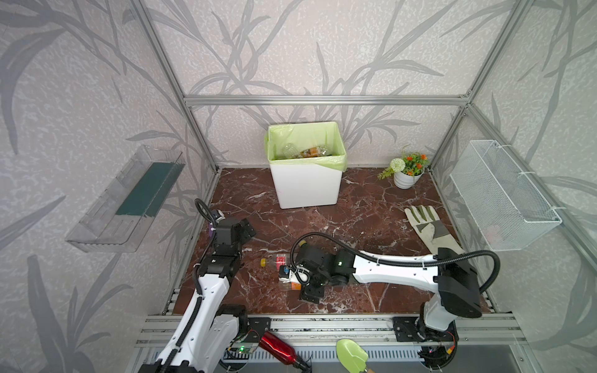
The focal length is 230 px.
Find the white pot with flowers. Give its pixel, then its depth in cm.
(405, 170), 104.7 cm
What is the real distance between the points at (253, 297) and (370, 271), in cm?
50.3
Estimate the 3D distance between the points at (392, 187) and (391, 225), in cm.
22.5
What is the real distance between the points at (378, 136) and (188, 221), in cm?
99.5
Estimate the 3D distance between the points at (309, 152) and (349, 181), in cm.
28.2
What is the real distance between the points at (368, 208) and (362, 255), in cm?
55.6
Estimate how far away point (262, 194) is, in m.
1.128
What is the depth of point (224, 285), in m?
0.536
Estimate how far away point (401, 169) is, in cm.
103.9
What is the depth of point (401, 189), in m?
1.143
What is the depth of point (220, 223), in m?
0.619
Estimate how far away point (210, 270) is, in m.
0.549
